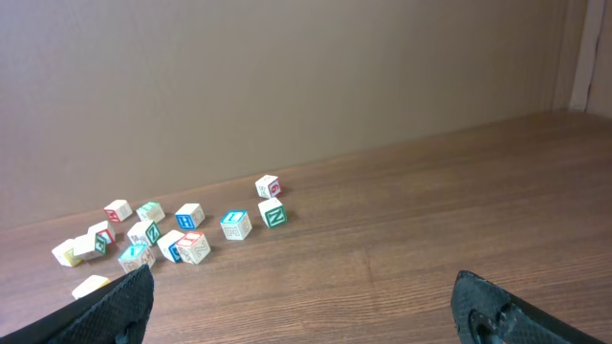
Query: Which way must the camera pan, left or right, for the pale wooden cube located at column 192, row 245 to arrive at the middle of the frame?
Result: Left.
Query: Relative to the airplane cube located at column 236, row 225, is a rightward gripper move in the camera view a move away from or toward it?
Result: Away from.
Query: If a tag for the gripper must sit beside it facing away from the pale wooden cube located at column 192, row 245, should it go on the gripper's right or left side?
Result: Right.
